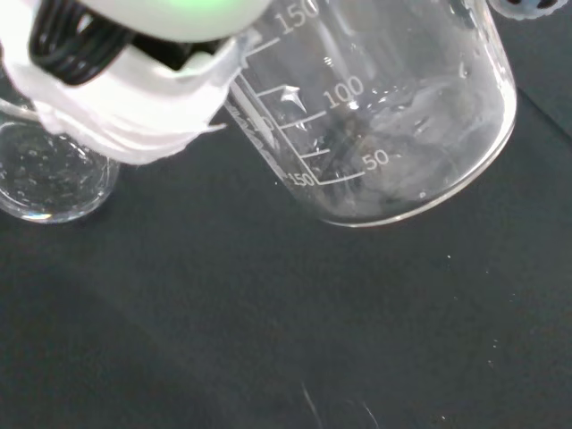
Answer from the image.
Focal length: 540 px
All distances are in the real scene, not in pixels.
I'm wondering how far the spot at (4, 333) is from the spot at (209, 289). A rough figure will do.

That's roughly 95 millimeters.

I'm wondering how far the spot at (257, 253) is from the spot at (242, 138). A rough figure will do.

That's roughly 73 millimeters.

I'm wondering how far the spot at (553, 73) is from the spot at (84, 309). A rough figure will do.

That's roughly 442 millimeters.

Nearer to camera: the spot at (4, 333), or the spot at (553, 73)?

The spot at (4, 333).

